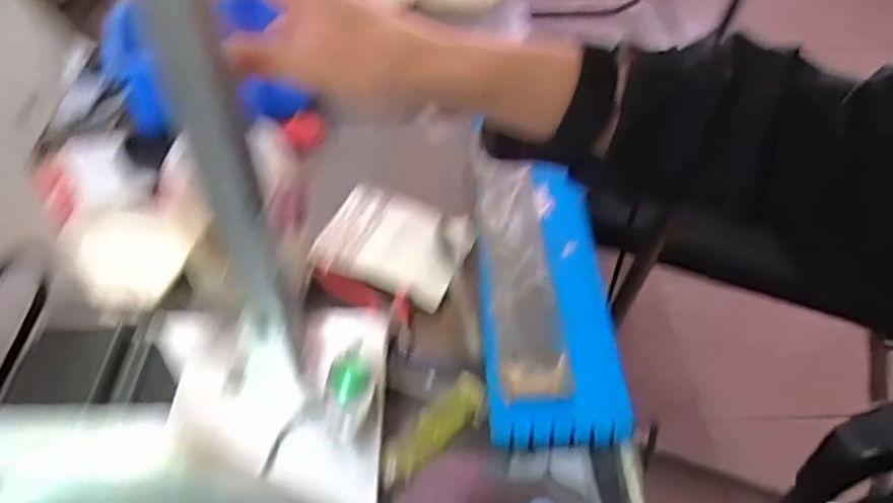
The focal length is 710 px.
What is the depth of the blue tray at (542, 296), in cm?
48.5
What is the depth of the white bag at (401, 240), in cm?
50.9
